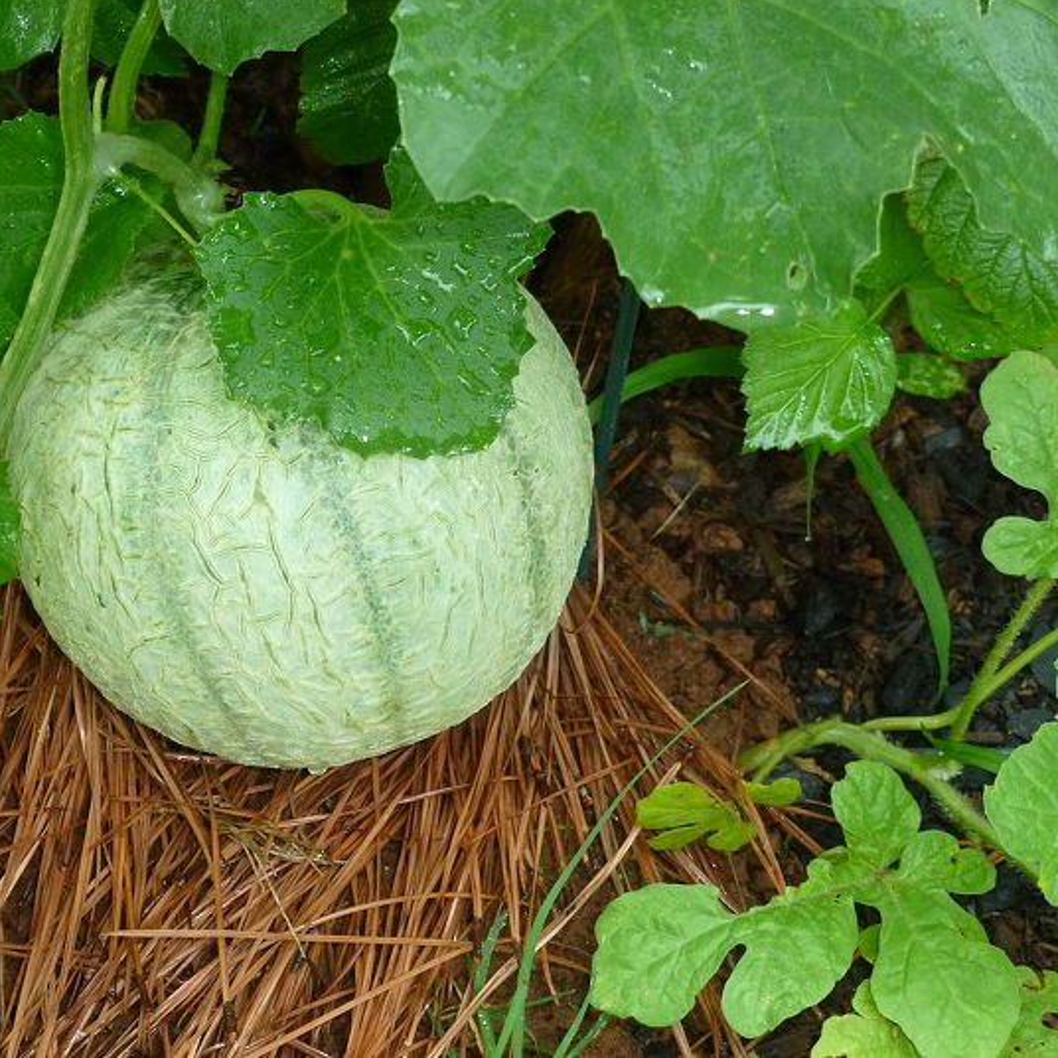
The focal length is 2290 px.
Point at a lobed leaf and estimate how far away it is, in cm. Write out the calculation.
Location: (372, 314)
Opposite edges: (210, 287), (529, 338)
Size in the image = √((529 - 210)² + (338 - 287)²) = 323 px
Physical size ≈ 7.9 cm
Distance from the camera = focal length × physical size / size in the image = 2290 × 7.9 / 323 = 56.0 cm
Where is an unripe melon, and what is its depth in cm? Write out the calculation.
Location: (285, 543)
Opposite edges: (12, 480), (561, 603)
Size in the image = √((561 - 12)² + (603 - 480)²) = 563 px
Physical size ≈ 14.6 cm
Distance from the camera = focal length × physical size / size in the image = 2290 × 14.6 / 563 = 59.4 cm
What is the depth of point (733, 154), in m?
0.503
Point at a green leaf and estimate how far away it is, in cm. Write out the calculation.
Location: (828, 936)
Opposite edges: (595, 956), (982, 928)
Size in the image = √((982 - 595)² + (956 - 928)²) = 388 px
Physical size ≈ 10.2 cm
Distance from the camera = focal length × physical size / size in the image = 2290 × 10.2 / 388 = 60.2 cm
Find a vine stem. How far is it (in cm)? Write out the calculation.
Location: (881, 755)
Opposite edges: (749, 749), (1011, 855)
Size in the image = √((1011 - 749)² + (855 - 749)²) = 283 px
Physical size ≈ 8.3 cm
Distance from the camera = focal length × physical size / size in the image = 2290 × 8.3 / 283 = 67.2 cm
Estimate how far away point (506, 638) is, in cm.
61.3
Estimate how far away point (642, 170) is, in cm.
49.9
